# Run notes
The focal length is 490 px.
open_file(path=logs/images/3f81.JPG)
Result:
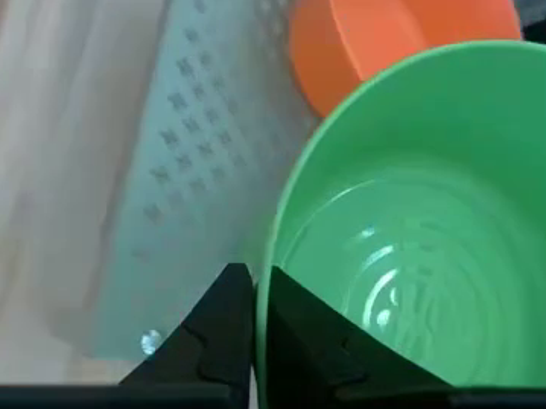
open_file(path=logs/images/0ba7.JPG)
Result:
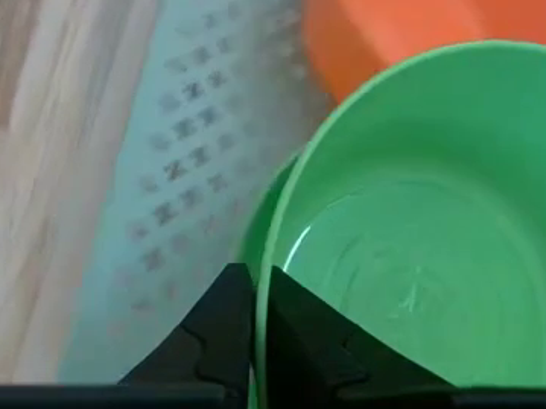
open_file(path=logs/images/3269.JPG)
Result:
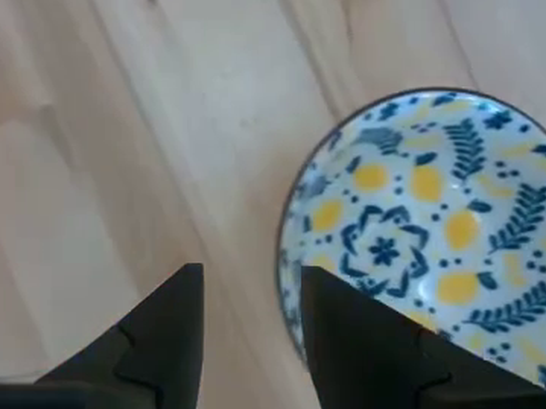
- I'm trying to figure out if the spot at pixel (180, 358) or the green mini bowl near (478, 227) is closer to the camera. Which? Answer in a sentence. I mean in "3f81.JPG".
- From the camera's viewpoint, the closer of the spot at pixel (180, 358) and the green mini bowl near (478, 227) is the spot at pixel (180, 358).
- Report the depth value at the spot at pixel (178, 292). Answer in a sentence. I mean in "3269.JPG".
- Judging by eye, the spot at pixel (178, 292) is 0.088 m from the camera.
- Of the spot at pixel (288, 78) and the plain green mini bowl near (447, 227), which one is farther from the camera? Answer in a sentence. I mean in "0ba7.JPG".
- Of the plain green mini bowl near (447, 227) and the spot at pixel (288, 78), the one with the larger depth is the spot at pixel (288, 78).
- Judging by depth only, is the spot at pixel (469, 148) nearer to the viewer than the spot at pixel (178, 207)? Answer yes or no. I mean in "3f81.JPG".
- yes
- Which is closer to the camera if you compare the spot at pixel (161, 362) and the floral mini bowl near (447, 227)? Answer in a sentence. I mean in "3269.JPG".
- Comparing how far the spot at pixel (161, 362) and the floral mini bowl near (447, 227) are from the camera, the nearer is the spot at pixel (161, 362).
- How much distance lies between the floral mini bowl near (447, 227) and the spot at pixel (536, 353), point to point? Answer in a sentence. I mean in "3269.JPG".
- The floral mini bowl near (447, 227) and the spot at pixel (536, 353) are 0.058 m apart.
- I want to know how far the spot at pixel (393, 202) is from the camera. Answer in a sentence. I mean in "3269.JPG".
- Along the camera's viewing axis, the spot at pixel (393, 202) is 0.222 m out.
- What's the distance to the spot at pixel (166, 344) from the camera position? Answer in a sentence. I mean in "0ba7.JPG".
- The photo places the spot at pixel (166, 344) at a depth of 0.068 m.
